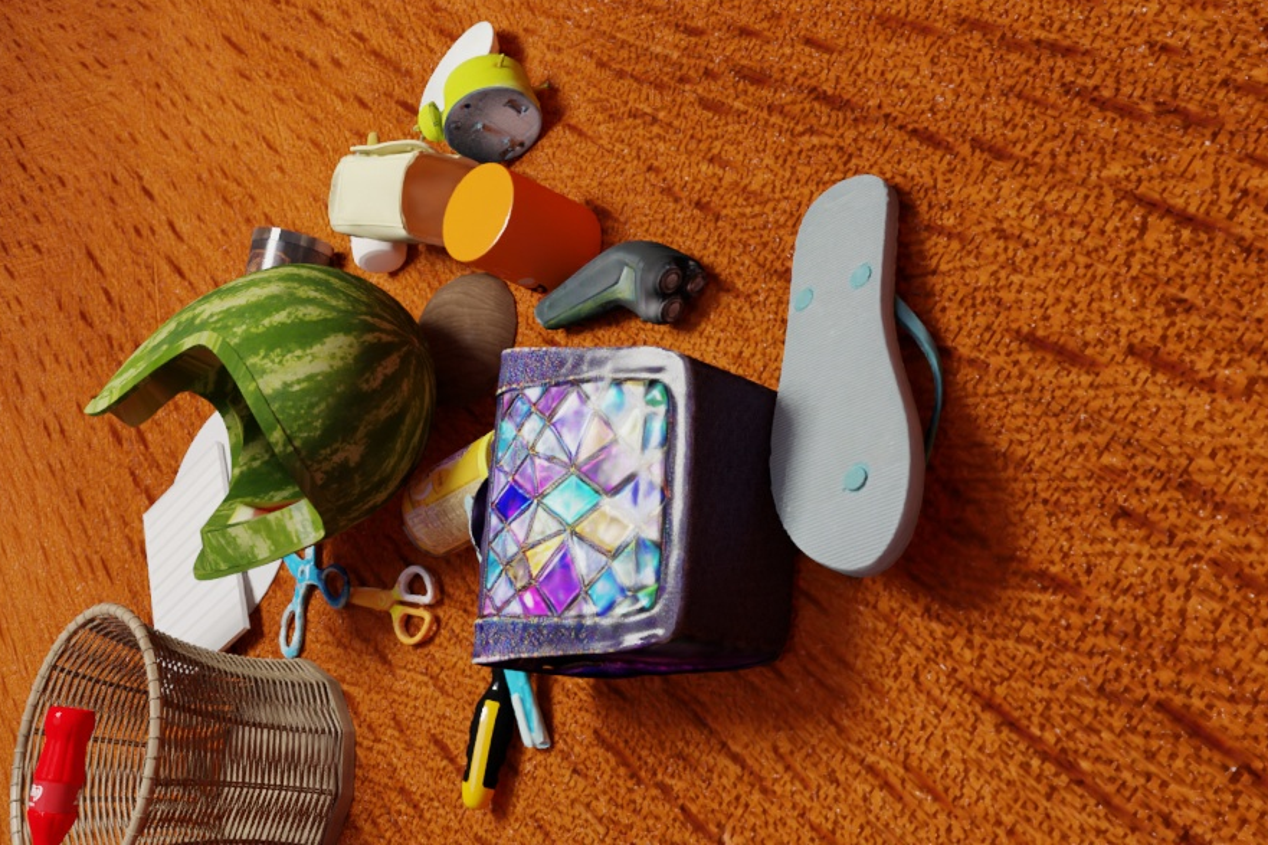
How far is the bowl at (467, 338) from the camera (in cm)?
109.0
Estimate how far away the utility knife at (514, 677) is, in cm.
92.5
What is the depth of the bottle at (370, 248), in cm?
122.0
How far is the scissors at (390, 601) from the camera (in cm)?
107.4
